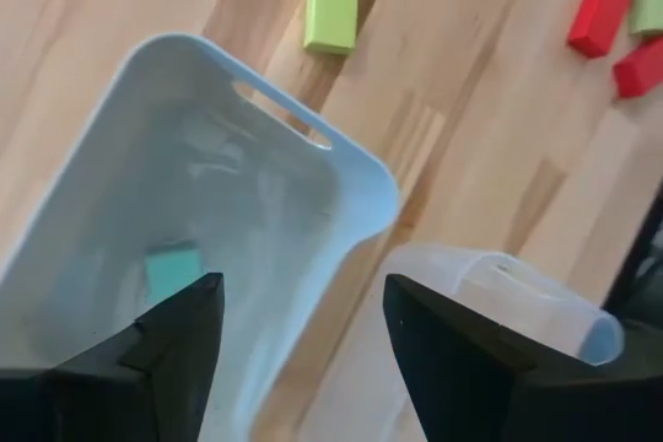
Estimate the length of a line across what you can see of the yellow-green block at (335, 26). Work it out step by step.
Actual size ≈ 3.0 cm
Edges: (305, 25), (355, 28)
Size in pixels = sqrt((355 - 305)^2 + (28 - 25)^2) = 50 px
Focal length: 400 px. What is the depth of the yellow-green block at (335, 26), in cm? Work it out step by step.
Distance = focal length * actual size / size in pixels = 400 * 3.0 / 50 = 24.0 cm
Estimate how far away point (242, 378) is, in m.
0.258
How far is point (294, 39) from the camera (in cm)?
24.4
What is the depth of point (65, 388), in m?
0.036
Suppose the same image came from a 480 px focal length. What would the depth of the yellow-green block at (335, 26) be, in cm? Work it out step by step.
Distance = focal length * actual size / size in pixels = 480 * 3.0 / 50 = 28.8 cm
